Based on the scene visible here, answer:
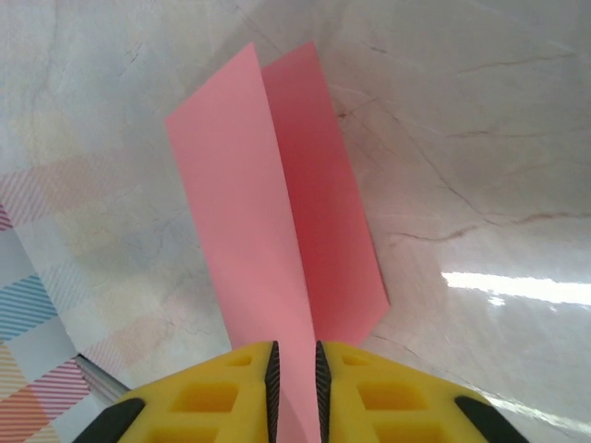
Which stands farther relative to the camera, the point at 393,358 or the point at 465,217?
the point at 393,358

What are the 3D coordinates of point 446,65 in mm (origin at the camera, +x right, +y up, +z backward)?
(42, 43, -97)

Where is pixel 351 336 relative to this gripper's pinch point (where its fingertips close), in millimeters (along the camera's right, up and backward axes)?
(24, -12, -58)

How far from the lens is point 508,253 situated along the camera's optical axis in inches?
4.19

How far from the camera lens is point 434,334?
135mm

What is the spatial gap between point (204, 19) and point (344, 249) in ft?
0.355

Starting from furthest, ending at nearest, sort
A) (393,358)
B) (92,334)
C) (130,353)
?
(92,334) > (130,353) > (393,358)

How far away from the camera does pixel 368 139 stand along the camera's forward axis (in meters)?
0.121

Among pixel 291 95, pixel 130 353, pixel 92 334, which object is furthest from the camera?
pixel 92 334

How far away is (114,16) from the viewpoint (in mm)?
183

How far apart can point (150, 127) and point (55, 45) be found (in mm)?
106

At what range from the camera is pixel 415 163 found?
0.114m

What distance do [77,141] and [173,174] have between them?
4.85 inches

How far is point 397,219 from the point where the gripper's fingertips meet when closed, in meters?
0.060

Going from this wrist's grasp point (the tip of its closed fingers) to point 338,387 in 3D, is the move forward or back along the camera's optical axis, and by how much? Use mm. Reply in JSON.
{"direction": "back", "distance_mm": 27}

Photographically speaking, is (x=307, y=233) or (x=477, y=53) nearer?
(x=477, y=53)

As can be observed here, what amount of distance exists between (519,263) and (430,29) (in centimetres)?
7.1

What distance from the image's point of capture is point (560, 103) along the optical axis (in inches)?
3.36

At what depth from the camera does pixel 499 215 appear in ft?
0.341

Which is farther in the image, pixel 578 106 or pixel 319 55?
pixel 319 55

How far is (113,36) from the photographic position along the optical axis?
0.191 metres

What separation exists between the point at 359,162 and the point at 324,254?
0.038 meters

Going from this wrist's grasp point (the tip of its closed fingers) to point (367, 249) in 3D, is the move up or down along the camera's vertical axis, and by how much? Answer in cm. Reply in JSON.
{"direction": "up", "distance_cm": 2.5}

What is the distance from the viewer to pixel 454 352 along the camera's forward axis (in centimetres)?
13.2

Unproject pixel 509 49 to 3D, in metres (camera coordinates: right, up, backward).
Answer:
(0.053, 0.042, -0.088)

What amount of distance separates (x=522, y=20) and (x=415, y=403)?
8.8 centimetres

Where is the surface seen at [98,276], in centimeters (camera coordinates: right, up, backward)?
(-20.0, -5.6, -37.4)
